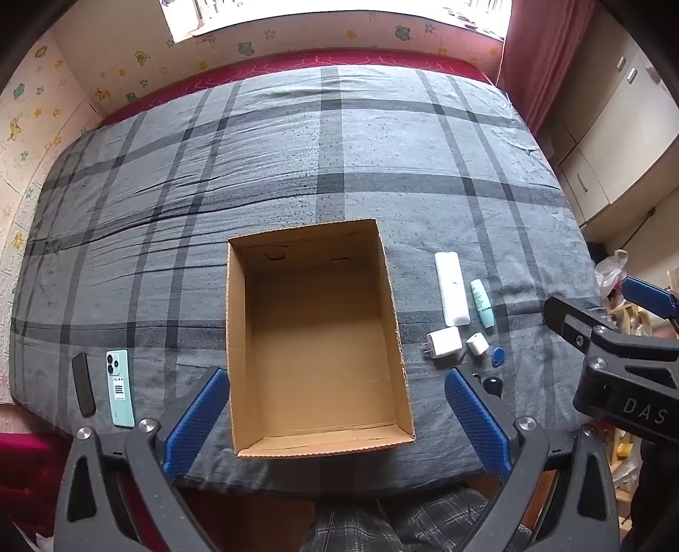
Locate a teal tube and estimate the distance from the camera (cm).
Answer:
(482, 303), 40.0 cm

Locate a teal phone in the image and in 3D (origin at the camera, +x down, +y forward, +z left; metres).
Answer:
(120, 388), at (0.193, 0.373, 0.438)

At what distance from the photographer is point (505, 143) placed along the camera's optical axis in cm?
53.8

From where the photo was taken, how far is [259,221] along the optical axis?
18.93 inches

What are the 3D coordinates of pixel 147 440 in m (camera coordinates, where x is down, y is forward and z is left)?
(0.050, 0.062, 0.064)

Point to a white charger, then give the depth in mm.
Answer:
(443,343), 380 mm

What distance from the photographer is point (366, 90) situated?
0.585m

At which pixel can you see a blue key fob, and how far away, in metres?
(498,356), 0.383 metres

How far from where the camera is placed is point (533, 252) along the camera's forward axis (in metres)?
0.440

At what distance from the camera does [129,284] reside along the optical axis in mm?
445

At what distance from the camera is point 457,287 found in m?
0.416

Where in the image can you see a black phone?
(82,390)

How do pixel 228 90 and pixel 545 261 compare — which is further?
pixel 228 90

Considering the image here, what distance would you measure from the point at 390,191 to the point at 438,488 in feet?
1.862

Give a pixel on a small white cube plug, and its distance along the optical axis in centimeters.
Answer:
[477,344], 37.8 centimeters

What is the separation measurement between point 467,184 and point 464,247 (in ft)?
0.559

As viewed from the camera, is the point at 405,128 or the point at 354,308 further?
the point at 405,128

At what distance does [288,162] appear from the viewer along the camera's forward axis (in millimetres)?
520

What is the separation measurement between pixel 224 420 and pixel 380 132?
2.257 feet

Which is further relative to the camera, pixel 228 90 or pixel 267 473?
pixel 228 90

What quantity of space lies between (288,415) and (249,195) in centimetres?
43.1

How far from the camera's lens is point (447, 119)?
556 mm

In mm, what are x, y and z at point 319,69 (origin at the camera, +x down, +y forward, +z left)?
(-722, 615, 51)
